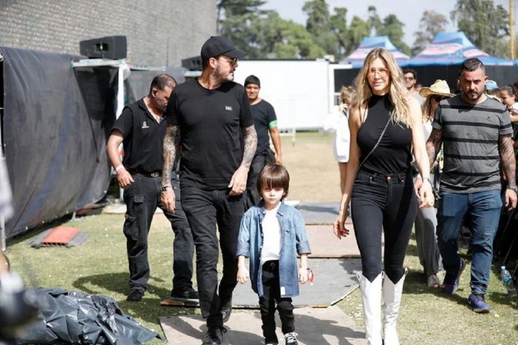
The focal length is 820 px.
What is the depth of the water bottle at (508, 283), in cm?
706.2
